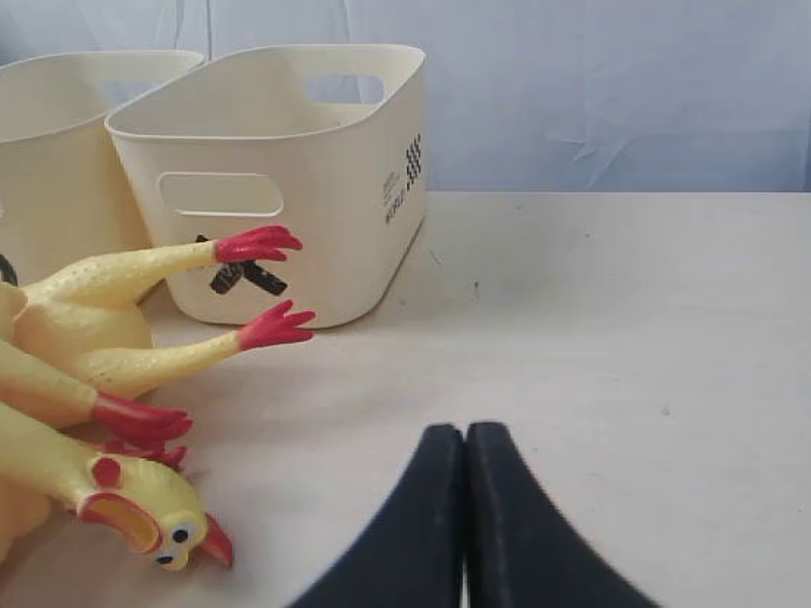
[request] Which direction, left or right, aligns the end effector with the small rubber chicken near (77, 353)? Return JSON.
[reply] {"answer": "left"}
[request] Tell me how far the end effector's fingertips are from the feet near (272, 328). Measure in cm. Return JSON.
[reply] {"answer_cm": 30}
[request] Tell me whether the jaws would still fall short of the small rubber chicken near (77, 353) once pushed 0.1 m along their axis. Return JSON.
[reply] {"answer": true}
